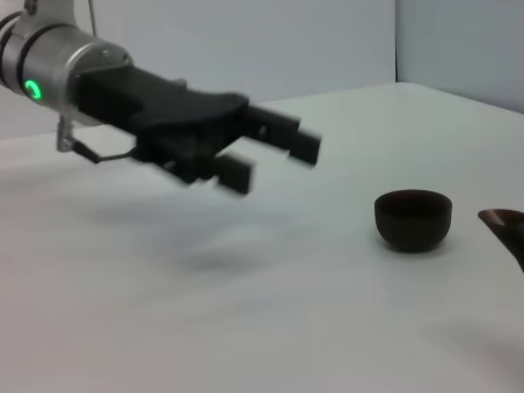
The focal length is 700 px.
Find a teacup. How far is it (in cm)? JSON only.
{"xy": [414, 219], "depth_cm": 44.4}
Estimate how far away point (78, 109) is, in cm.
45.4
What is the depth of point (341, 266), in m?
0.446
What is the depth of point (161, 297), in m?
0.417
